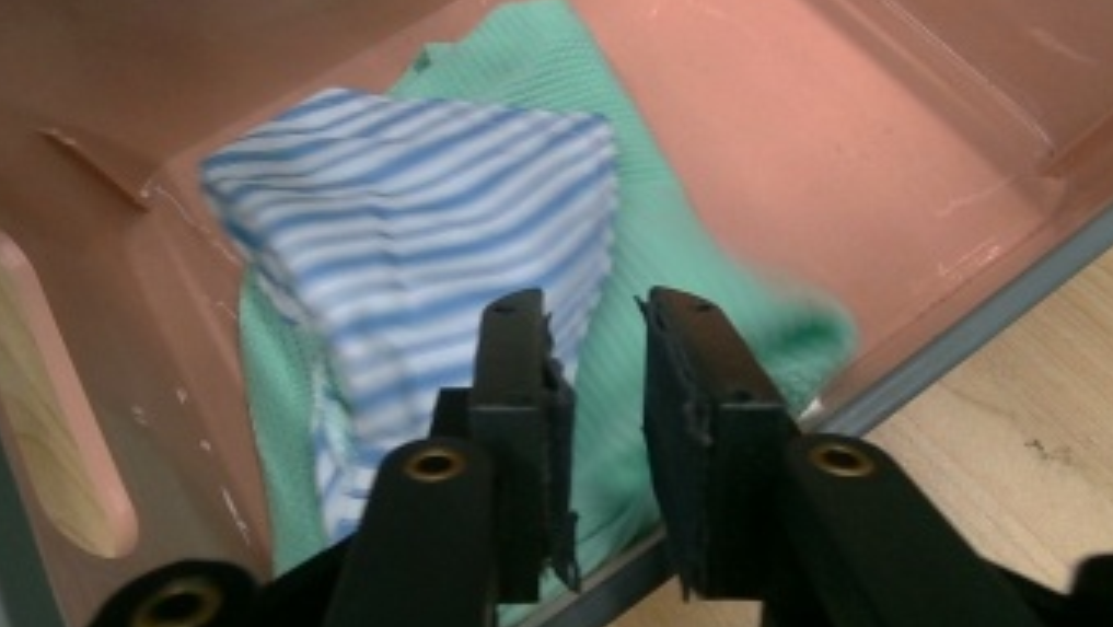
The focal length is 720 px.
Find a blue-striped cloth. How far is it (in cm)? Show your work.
Pixel: (405, 208)
Opposite edges: (304, 324), (610, 214)
Size in the image = sqrt((610 - 304)^2 + (324 - 214)^2) = 325 px
Physical size: about 7.6 cm
Depth = focal length * physical size / size in the image = 720 * 7.6 / 325 = 16.8 cm
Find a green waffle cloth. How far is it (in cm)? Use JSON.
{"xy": [526, 60], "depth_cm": 20.1}
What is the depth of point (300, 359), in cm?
17.4
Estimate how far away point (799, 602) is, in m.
0.07
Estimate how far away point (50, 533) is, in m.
0.11
